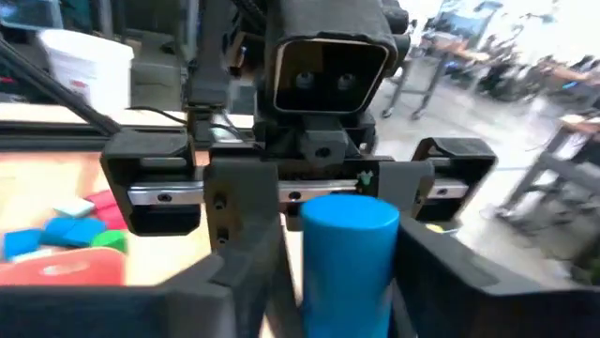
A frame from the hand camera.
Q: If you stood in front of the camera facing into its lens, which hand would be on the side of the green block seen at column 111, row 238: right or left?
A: right
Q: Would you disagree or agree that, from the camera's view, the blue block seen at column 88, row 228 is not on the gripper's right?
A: agree
